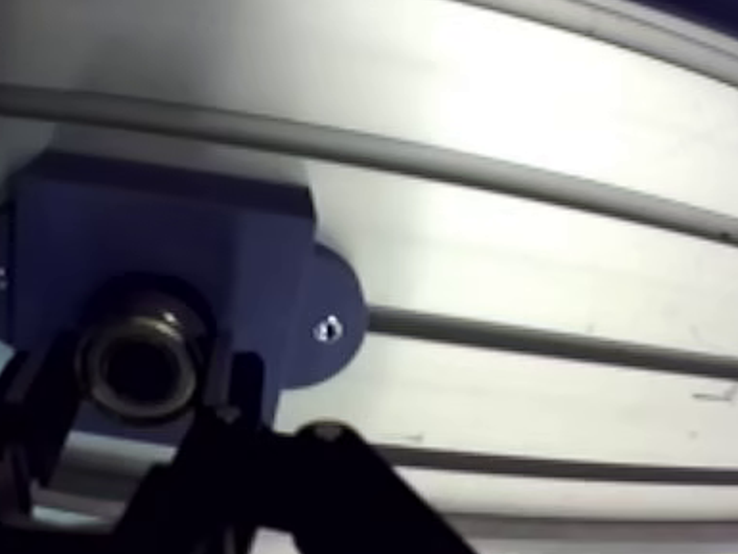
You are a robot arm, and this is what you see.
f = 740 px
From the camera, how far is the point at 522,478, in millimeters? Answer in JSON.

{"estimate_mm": 257}

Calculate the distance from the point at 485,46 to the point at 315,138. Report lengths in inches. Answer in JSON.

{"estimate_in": 2.1}

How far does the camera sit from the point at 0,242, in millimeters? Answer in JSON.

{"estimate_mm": 184}

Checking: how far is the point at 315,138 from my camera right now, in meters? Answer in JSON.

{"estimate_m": 0.198}

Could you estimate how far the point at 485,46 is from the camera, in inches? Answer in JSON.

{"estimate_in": 7.5}

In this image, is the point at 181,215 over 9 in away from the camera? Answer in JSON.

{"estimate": false}

